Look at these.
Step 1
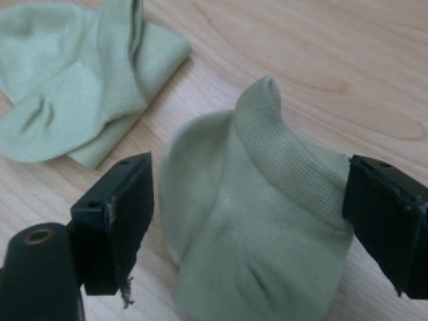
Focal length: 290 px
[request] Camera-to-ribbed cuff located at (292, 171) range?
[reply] Maybe 3.7 inches.
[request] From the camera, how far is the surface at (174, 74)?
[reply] It's 6.0 inches away.
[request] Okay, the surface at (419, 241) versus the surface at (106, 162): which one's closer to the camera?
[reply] The surface at (419, 241) is nearer the lens.
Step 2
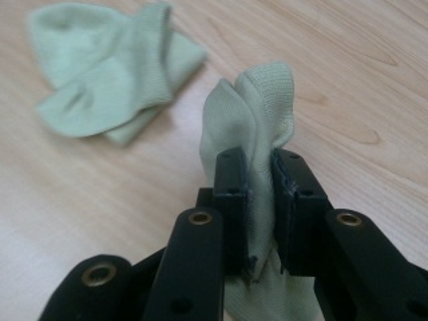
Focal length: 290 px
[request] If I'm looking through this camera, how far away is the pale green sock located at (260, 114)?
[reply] Roughly 4.0 inches.
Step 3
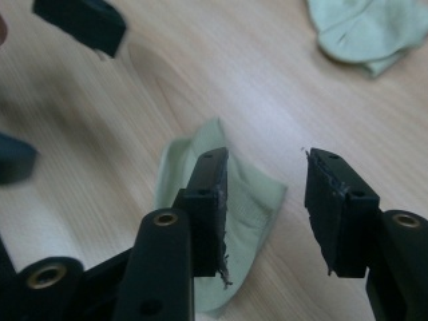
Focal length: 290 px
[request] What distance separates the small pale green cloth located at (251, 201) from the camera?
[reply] 6.6 inches or so.
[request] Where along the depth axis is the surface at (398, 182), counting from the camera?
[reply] It's 6.5 inches away.
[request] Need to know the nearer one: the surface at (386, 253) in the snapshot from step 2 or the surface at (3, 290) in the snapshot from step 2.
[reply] the surface at (386, 253) in the snapshot from step 2
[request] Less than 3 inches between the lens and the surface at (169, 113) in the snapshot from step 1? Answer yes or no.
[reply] no
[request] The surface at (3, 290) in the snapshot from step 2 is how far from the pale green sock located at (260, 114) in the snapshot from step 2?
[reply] They're about 5.6 inches apart.
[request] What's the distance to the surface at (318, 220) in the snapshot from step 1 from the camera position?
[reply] Depth: 3.8 inches.
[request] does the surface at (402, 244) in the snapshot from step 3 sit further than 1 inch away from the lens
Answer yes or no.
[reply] yes
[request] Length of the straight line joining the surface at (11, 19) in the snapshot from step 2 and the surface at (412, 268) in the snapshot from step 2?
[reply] I get 9.7 inches.
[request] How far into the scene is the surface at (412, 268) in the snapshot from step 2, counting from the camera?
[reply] About 2.1 inches from the camera.
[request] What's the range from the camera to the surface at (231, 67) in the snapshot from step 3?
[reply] Close to 8.1 inches.
